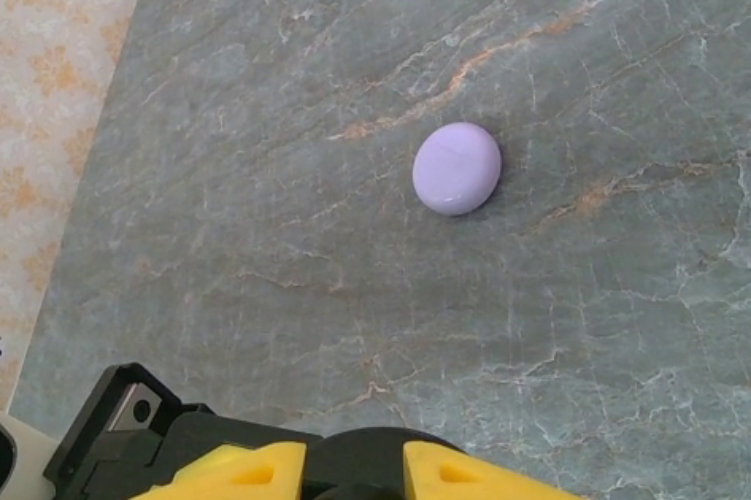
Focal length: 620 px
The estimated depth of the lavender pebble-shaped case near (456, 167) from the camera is 0.318 meters.
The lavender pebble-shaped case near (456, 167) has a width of 0.047 meters.
